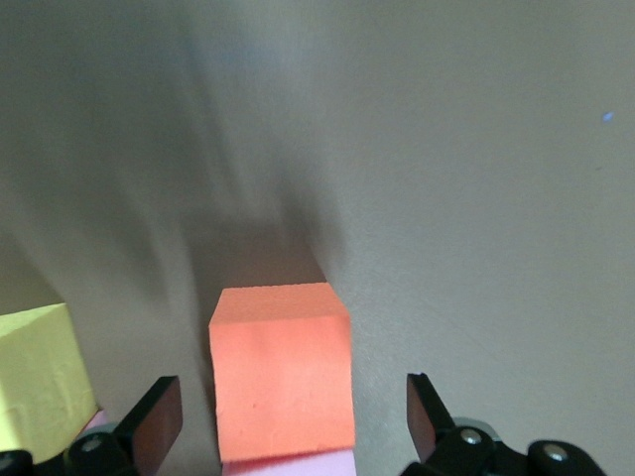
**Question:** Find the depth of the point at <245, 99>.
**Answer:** 20.5 centimeters

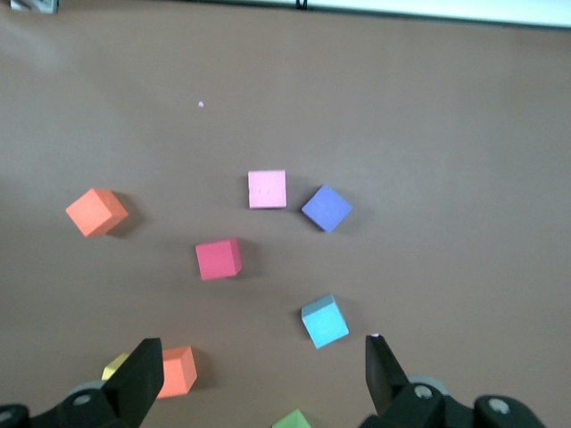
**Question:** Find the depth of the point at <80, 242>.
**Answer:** 65.0 centimeters

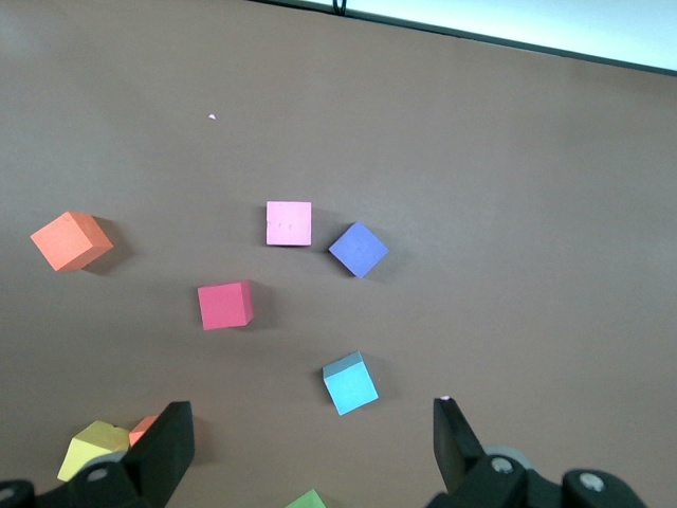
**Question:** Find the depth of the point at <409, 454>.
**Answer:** 63.6 centimeters

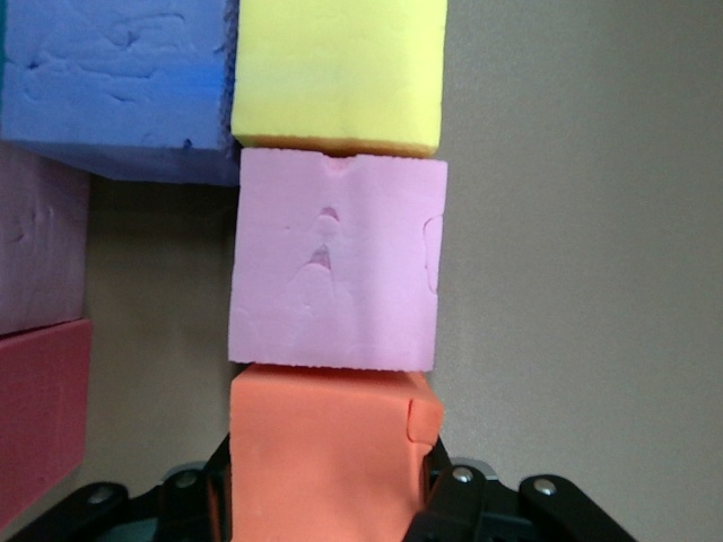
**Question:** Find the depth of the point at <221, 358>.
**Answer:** 18.3 centimeters

